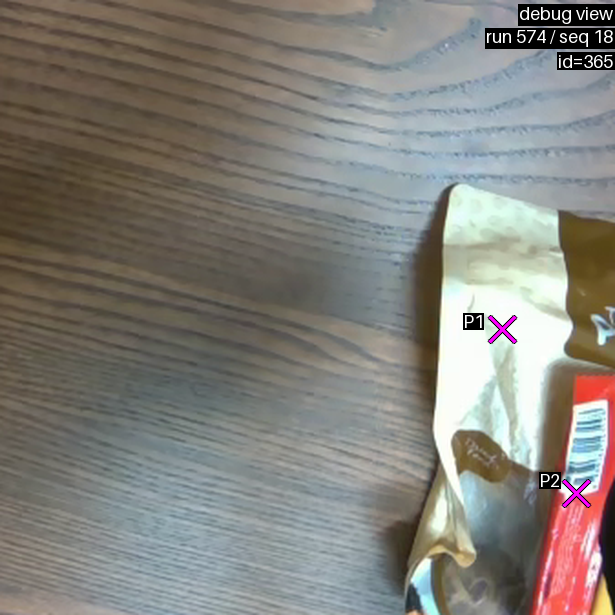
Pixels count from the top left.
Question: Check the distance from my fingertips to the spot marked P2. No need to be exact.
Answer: Close to 5 cm.

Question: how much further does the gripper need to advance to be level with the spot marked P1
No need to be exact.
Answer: 11 cm along the approach axis.

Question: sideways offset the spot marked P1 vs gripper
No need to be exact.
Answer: Approximately 9 cm right.

